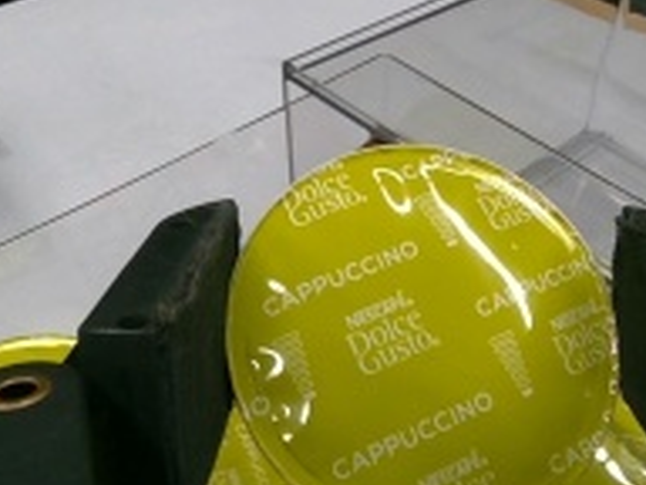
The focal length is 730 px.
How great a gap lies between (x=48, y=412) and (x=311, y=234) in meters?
0.039

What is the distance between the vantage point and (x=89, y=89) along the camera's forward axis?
409mm

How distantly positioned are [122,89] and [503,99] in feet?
0.717

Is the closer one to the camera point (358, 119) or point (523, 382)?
point (523, 382)

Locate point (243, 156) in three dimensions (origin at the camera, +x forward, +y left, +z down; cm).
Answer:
(20.6, 2.2, -2.4)

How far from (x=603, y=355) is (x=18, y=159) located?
33.6 centimetres

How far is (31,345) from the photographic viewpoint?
17.2cm

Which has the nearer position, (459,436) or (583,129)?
(459,436)

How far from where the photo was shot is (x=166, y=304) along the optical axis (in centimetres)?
7.3

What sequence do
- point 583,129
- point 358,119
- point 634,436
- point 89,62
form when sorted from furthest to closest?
point 89,62
point 583,129
point 358,119
point 634,436

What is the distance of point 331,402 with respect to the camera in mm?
85

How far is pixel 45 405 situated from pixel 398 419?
3.8cm

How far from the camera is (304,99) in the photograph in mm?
207

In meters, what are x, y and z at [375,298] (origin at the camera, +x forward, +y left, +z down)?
(0.088, -0.006, 0.007)

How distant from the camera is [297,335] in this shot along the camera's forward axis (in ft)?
0.289

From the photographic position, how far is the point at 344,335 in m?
0.087

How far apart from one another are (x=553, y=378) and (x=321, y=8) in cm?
42.5

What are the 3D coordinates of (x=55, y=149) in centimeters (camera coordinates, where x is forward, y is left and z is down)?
(36.9, 13.2, -4.6)

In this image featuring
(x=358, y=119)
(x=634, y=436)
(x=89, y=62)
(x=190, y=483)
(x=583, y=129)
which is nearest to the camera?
(x=190, y=483)

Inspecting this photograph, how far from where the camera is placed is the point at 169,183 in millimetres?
193

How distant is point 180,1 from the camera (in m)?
0.483

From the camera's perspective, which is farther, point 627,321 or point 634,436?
point 634,436

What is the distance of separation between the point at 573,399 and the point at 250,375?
0.125 ft
